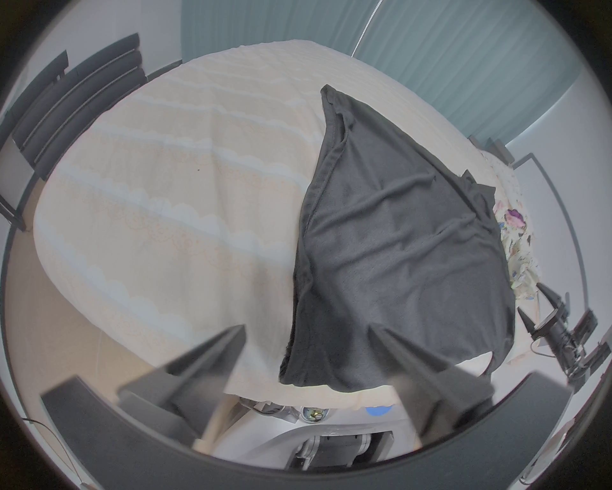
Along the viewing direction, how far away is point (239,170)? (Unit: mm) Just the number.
139
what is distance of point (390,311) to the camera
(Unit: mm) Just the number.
131
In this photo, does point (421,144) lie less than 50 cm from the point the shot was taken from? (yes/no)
yes
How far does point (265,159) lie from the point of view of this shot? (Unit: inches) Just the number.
6.0
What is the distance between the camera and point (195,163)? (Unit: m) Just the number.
0.129
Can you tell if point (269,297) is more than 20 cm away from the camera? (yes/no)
no
